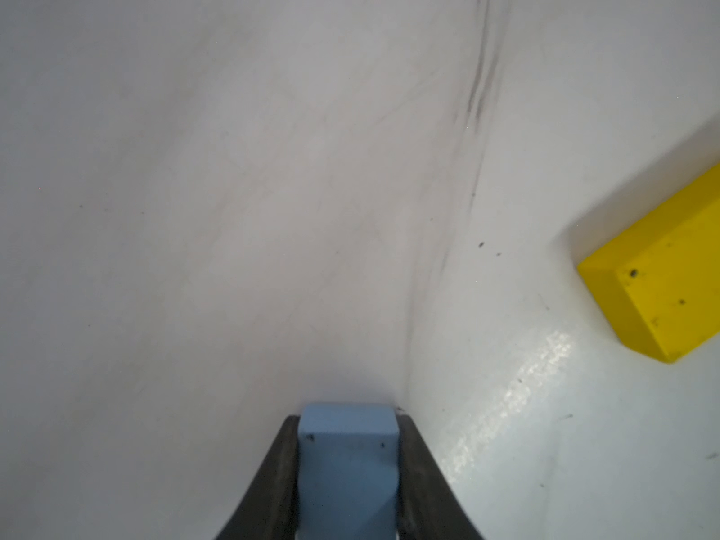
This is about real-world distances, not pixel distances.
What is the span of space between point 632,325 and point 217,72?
5.51 inches

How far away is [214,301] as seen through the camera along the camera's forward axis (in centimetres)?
9.6

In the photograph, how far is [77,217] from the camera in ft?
0.31

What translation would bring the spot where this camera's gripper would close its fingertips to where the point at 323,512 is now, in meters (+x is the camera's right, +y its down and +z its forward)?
(-0.006, 0.012, -0.014)

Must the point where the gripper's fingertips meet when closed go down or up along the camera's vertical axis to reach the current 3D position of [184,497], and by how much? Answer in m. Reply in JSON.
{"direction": "down", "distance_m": 0.022}

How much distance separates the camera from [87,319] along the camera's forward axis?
0.10m

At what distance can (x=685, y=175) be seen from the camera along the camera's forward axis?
0.308 ft

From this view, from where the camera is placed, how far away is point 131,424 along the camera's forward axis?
98mm

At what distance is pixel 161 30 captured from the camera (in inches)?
3.56

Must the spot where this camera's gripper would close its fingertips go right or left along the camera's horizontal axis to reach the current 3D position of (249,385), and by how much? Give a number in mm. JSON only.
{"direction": "left", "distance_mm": 32}

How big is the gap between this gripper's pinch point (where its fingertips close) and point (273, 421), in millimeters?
25

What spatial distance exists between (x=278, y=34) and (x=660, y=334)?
13.3 centimetres

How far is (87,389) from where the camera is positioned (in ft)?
0.32

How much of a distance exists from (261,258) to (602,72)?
4.54 inches

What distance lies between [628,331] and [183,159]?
0.14 meters

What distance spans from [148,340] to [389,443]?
8.1 cm

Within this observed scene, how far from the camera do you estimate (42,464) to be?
0.10m

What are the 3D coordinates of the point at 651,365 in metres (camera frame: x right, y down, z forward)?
(0.089, 0.027, 0.097)

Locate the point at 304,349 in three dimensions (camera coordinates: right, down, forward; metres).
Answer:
(-0.018, 0.024, 0.097)

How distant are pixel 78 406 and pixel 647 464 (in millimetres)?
183

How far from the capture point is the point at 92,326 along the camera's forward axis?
0.314 ft

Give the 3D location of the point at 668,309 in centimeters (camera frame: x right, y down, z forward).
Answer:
(8.1, 1.0, 8.3)
